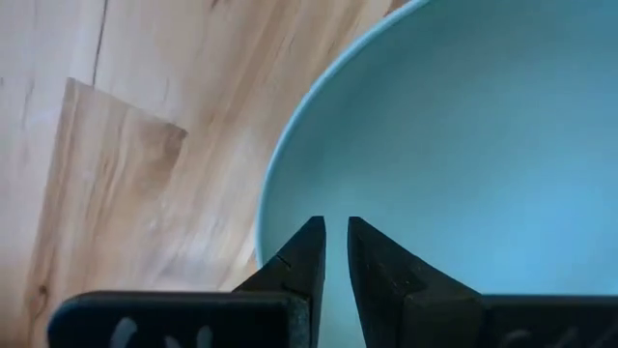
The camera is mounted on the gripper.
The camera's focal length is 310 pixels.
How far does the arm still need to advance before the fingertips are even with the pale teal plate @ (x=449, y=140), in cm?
2.2 cm more.
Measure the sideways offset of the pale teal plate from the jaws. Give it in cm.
Approximately 4.3 cm to the right.
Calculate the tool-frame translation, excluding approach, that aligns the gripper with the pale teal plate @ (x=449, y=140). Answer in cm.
Shift 4.3 cm to the right and 2.7 cm up.
